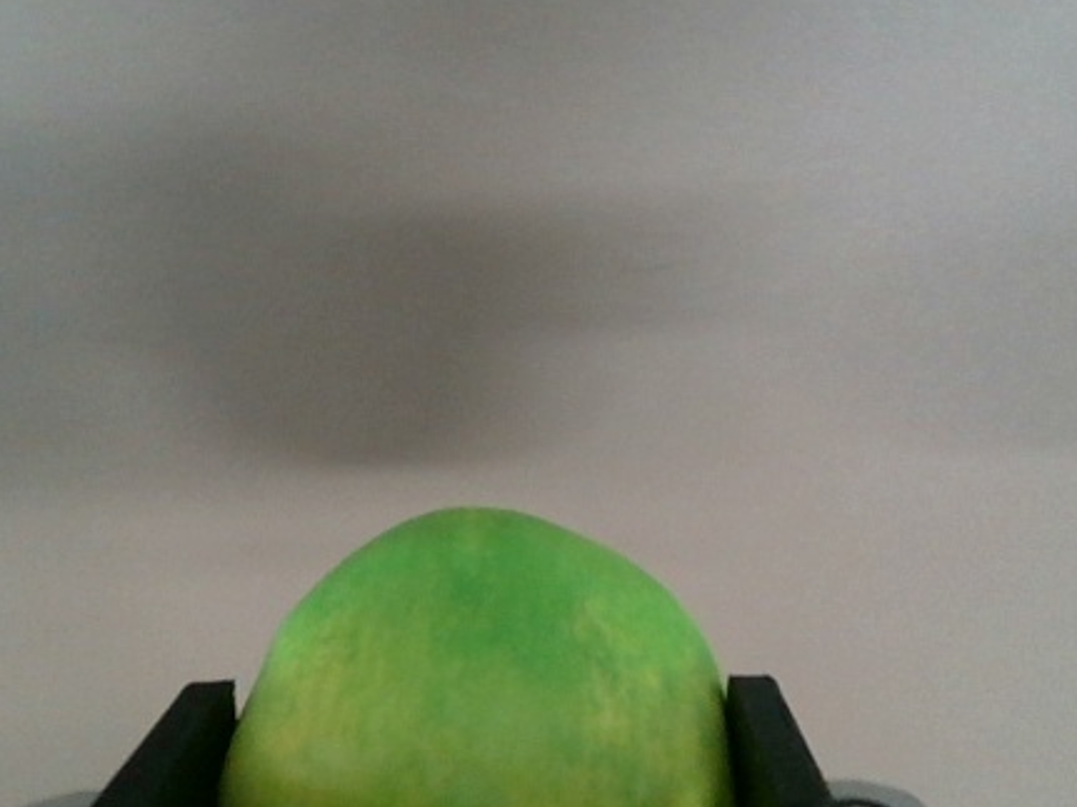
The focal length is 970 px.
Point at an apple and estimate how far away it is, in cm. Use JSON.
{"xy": [481, 748], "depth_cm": 12.6}
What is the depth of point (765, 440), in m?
0.324
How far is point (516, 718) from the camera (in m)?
0.129
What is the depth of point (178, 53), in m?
0.265
